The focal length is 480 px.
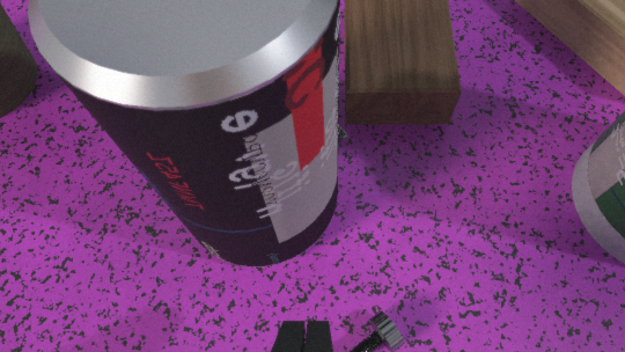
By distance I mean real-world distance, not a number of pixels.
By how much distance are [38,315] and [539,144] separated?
22.4 centimetres

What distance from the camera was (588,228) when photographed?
0.195 metres

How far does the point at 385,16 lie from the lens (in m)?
0.215

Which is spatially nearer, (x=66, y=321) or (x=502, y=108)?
(x=66, y=321)

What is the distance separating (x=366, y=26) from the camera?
0.213 meters

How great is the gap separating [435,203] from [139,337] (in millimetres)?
131

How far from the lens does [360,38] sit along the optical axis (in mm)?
210

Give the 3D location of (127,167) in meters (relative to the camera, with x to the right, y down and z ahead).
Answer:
(-0.083, -0.004, 0.219)

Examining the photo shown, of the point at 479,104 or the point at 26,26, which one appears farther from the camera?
the point at 26,26

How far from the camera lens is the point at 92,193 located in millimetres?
214

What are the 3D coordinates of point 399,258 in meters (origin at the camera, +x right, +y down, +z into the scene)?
(0.036, 0.034, 0.195)

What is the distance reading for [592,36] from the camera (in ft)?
0.728

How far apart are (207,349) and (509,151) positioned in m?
0.154

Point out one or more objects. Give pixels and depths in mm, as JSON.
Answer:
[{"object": "can", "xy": [210, 89], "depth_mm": 89}, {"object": "block", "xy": [399, 53], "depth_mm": 206}, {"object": "bolt", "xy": [372, 342], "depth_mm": 172}]

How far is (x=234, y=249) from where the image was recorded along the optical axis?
0.172 meters

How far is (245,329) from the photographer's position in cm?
18.6

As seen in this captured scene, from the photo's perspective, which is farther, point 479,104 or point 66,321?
point 479,104

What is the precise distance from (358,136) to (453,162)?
4.5 centimetres
